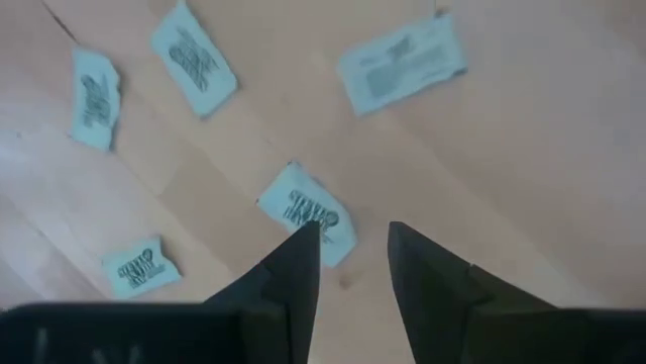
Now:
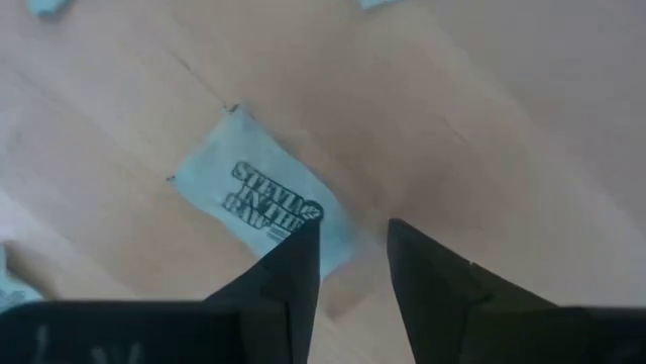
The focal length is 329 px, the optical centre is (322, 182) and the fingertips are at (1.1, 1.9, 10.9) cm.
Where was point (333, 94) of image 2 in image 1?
[344, 156]
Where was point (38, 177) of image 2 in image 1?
[183, 199]
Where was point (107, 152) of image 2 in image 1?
[223, 186]
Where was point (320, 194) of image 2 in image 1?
[337, 208]
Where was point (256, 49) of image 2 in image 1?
[304, 133]
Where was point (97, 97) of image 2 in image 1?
[221, 157]
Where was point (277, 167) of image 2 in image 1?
[313, 193]
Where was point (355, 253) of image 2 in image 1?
[360, 243]
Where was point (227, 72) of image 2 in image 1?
[289, 144]
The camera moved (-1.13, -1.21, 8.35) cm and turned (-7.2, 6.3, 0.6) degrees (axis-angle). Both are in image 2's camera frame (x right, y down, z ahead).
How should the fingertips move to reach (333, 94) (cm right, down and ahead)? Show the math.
Match in image 1: (344, 156)
Lens distortion: small
Corrected for the turn = (344, 156) rotated by (7.2, -6.3, -0.6) degrees = (307, 114)
Shift in x = 307 - 333 = -26 px
Pixels from centre = 307 - 322 = -15 px
Depth = (focal length * move right - pixels from centre * move ahead) / shift = (329 * (-1.13) - (-15) * 8.35) / (-26) = (-371.77 - (-125.25)) / (-26) = -246.52 / (-26) = 9.5 cm
Right of the camera = (x - centre x) * depth / focal length = (333 - 322) * 9.5 / 329 = 0.3 cm
Down from the camera = (y - centre y) * depth / focal length = (94 - 182) * 9.5 / 329 = -2.5 cm
Offset = (right, down, depth) - fingertips = (0.3, -2.5, 9.5) - (1.1, 1.9, 10.9) = (-0.8, -4.4, -1.4) cm
Between the fingers? no
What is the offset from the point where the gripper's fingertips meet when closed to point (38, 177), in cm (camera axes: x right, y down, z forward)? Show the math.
Match in image 1: (183, 199)
Lens distortion: small
Corrected for the turn = (183, 199) rotated by (7.2, -6.3, -0.6) degrees = (138, 159)
Shift in x = 138 - 38 = 100 px
Pixels from centre = 138 - 322 = -184 px
Depth = (focal length * move right - pixels from centre * move ahead) / shift = (329 * (-1.13) - (-184) * 8.35) / 100 = (-371.77 - (-1536.4)) / 100 = 1164.63 / 100 = 11.6 cm
Right of the camera = (x - centre x) * depth / focal length = (38 - 322) * 11.6 / 329 = -10.0 cm
Down from the camera = (y - centre y) * depth / focal length = (177 - 182) * 11.6 / 329 = -0.2 cm
Offset = (right, down, depth) - fingertips = (-10.0, -0.2, 11.6) - (1.1, 1.9, 10.9) = (-11.1, -2.1, 0.7) cm
Between the fingers? no
